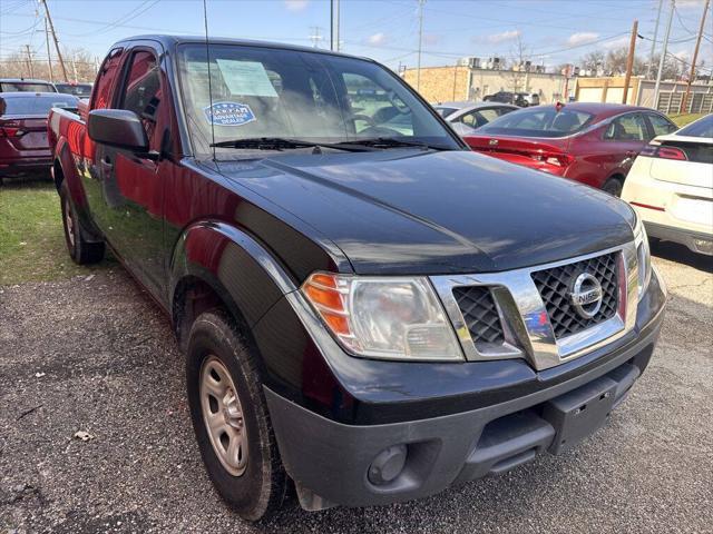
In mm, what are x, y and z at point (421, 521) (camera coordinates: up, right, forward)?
(-966, 247, 2064)

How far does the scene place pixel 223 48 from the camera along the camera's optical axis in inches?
111

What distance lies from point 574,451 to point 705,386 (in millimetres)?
1188

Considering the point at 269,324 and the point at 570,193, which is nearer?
the point at 269,324

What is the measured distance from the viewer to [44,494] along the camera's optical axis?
2.12m

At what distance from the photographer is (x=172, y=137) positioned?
245cm

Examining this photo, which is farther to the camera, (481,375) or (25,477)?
(25,477)

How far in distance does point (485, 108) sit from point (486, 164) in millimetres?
9053

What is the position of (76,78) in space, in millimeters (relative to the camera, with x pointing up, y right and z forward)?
(21123, -31342, 60875)

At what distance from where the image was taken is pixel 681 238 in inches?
195

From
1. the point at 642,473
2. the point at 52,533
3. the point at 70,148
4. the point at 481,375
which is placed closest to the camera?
the point at 481,375

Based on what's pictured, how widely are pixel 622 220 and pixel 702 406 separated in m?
1.48

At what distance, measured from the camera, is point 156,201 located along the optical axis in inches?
100

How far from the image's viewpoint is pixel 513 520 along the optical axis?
209cm

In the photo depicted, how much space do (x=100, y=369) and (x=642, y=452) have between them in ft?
9.35

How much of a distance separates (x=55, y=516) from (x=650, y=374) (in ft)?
10.3

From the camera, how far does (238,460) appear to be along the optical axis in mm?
1940

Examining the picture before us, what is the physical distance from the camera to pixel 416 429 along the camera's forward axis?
1469 millimetres

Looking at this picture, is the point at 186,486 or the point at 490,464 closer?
the point at 490,464

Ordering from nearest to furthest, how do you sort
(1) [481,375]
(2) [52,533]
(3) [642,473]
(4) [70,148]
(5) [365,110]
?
(1) [481,375] → (2) [52,533] → (3) [642,473] → (5) [365,110] → (4) [70,148]

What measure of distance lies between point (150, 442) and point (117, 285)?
2.33 meters

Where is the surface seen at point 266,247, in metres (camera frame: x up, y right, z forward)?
(0.06, -0.28, 1.72)

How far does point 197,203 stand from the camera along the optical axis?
2.16 meters
